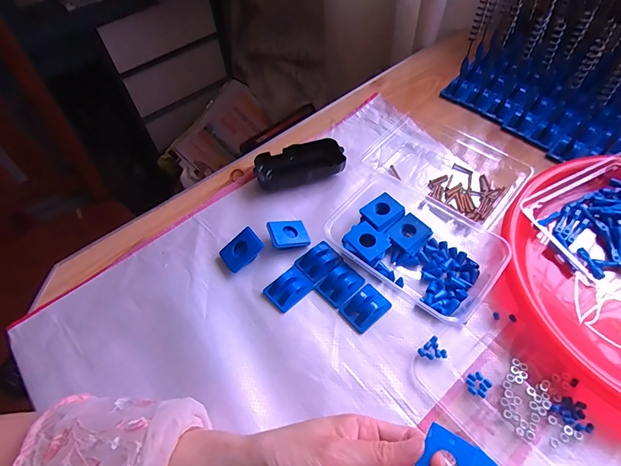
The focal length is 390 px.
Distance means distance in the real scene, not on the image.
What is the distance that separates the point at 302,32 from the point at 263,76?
181mm

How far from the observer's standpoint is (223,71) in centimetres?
124.9

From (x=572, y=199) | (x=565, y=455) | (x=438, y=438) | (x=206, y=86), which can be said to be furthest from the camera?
(x=206, y=86)

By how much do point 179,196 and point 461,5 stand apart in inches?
21.64

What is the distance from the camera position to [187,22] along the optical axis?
1.045 metres

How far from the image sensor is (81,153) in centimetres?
98.8

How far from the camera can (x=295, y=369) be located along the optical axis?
1.176ft

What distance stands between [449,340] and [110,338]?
330 millimetres

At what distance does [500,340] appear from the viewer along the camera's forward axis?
0.365 m

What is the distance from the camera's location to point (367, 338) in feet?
1.224

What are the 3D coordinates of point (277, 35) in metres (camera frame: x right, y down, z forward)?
(-0.098, -0.588, 1.162)

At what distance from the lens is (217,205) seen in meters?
0.480

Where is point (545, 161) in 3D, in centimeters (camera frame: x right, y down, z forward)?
(30.3, -9.2, 49.2)

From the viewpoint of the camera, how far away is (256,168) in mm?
490

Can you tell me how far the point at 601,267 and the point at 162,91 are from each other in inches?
44.51

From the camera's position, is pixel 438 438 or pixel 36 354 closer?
pixel 438 438

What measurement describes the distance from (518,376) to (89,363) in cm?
39.6

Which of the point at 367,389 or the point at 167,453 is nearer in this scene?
the point at 167,453

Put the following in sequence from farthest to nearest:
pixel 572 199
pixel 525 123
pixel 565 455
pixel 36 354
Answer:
1. pixel 525 123
2. pixel 572 199
3. pixel 36 354
4. pixel 565 455

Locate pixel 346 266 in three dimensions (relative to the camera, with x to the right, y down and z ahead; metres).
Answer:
(0.040, 0.036, 0.417)

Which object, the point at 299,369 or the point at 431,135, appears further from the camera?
the point at 431,135

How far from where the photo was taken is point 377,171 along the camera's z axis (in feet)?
1.628

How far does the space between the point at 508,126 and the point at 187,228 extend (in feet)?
1.482
